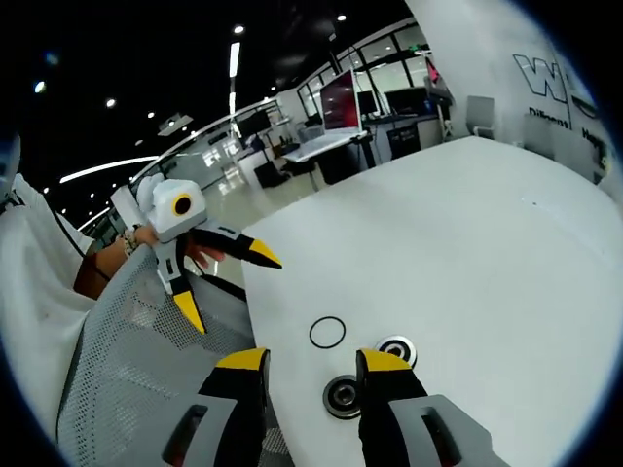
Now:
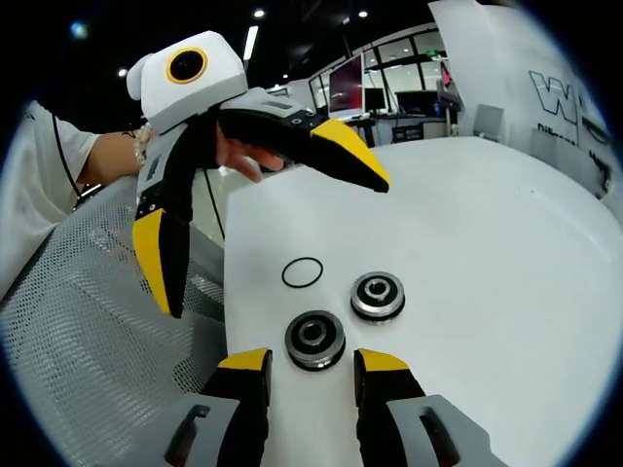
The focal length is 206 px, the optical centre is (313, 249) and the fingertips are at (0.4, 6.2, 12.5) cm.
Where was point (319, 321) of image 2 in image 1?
[349, 386]
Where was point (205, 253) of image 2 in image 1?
[227, 310]
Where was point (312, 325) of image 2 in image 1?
[344, 389]
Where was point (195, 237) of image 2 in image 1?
[212, 297]
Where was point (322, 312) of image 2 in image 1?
[351, 377]
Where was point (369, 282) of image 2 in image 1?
[387, 347]
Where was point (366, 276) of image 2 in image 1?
[384, 341]
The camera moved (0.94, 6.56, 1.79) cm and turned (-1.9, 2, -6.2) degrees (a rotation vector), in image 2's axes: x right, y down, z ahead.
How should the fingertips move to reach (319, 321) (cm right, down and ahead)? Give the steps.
In image 1: (349, 386)
Lens distortion: too large to triangulate
Estimated depth ≈ 13.7 cm
Right of the camera ≈ 0.4 cm
Down from the camera ≈ 5.0 cm
From the fingertips = (right, down, depth) - fingertips = (0.4, 5.0, 13.7) - (0.4, 6.2, 12.5) = (0.0, -1.2, 1.2) cm
If I closed now, would that point be between the fingertips? maybe
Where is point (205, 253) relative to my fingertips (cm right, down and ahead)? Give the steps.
In image 1: (227, 310)
Lens distortion: too large to triangulate
Estimated depth ≈ 27.0 cm
Right of the camera ≈ -15.6 cm
Down from the camera ≈ 0.5 cm
From the fingertips = (right, down, depth) - fingertips = (-15.6, 0.5, 27.0) - (0.4, 6.2, 12.5) = (-16.0, -5.7, 14.5) cm
If I closed now, would that point be between the fingertips? no
